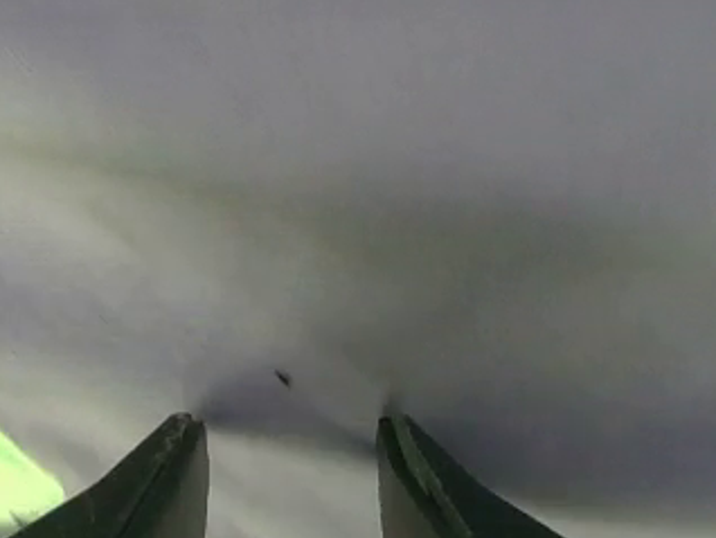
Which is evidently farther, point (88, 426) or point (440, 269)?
point (88, 426)

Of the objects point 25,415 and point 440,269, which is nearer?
point 440,269

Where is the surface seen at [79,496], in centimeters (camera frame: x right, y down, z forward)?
(-3.2, 2.6, 9.9)

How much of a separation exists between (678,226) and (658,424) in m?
0.034

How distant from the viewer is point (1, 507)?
222 mm

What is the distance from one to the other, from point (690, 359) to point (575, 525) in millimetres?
40

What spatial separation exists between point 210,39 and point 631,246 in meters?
0.060

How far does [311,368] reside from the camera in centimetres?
14.7

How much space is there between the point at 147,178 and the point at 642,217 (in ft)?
0.233

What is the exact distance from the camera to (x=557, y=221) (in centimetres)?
11.5

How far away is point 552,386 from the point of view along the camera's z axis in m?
0.132

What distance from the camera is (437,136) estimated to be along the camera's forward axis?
0.371ft

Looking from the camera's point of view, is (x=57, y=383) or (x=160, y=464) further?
(x=57, y=383)

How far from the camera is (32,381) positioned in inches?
6.87

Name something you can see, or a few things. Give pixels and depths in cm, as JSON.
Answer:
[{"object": "cloth", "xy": [460, 59], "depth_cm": 10.7}]

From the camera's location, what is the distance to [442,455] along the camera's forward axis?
119 mm

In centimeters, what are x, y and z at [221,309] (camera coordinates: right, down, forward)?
(-2.3, 0.7, 14.6)

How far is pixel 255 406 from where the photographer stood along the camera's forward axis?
158mm
